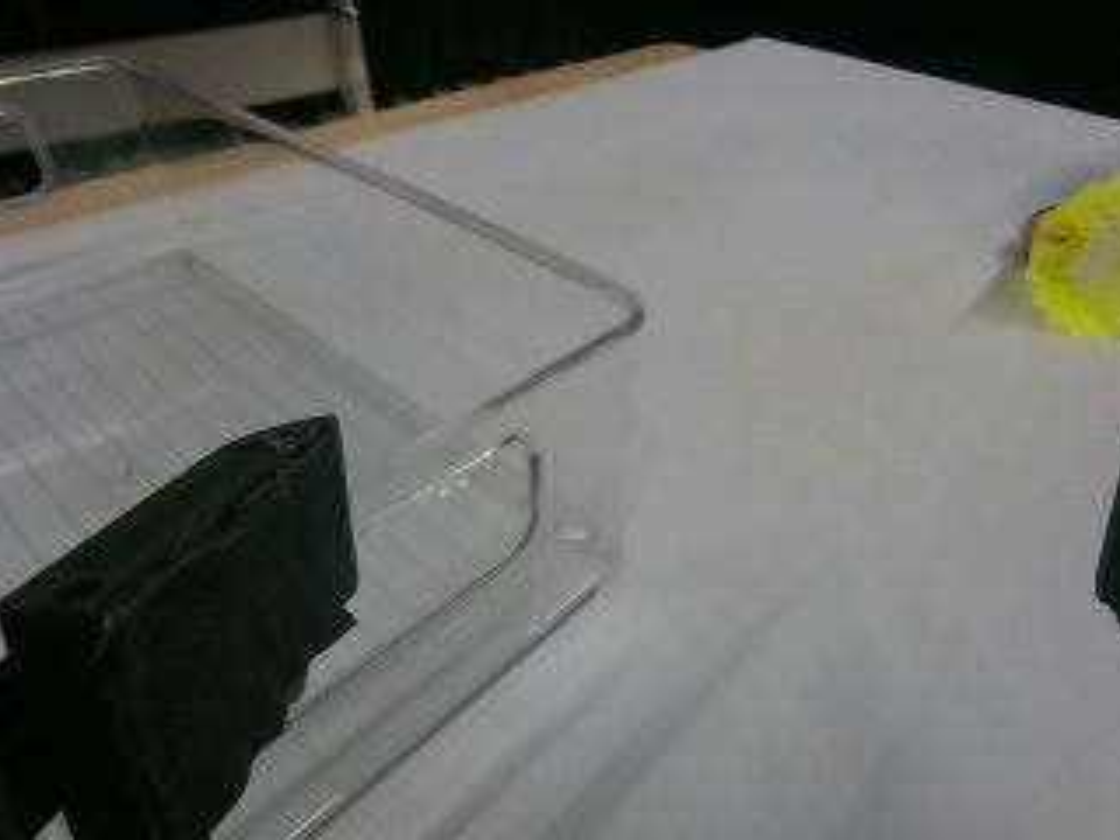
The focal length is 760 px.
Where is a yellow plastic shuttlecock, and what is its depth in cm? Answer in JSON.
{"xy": [1114, 253], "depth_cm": 30.9}
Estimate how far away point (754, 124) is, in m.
0.49
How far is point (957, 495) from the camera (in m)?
0.23
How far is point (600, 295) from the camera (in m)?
0.16
